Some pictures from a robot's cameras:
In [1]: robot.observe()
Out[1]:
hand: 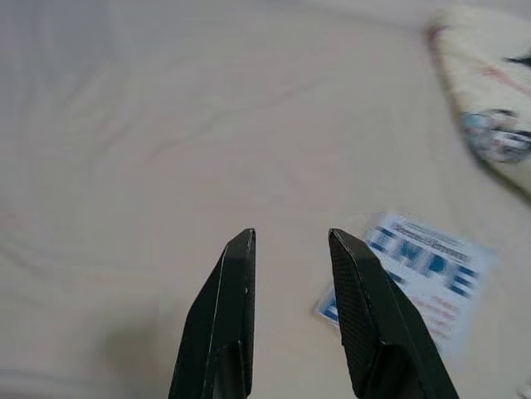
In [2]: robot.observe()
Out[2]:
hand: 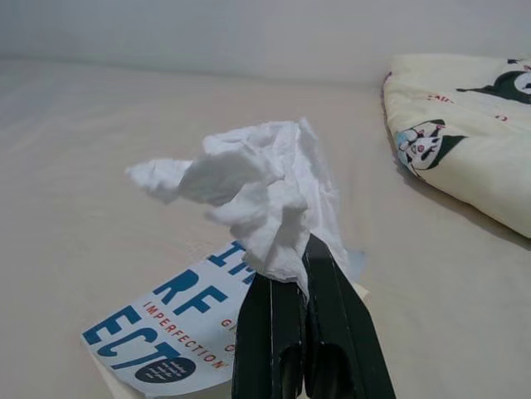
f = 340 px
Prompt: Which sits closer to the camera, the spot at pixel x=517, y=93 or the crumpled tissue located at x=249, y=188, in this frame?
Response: The crumpled tissue located at x=249, y=188.

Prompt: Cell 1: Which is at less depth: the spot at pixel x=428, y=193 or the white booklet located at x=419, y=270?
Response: The white booklet located at x=419, y=270.

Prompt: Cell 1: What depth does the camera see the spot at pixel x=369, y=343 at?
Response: 2.8 inches.

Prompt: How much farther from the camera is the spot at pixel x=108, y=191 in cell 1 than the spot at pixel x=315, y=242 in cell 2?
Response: 14.2 inches.

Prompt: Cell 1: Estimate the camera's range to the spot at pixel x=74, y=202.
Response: 17.0 inches.

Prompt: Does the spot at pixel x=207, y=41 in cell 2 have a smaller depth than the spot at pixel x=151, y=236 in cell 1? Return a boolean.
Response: False

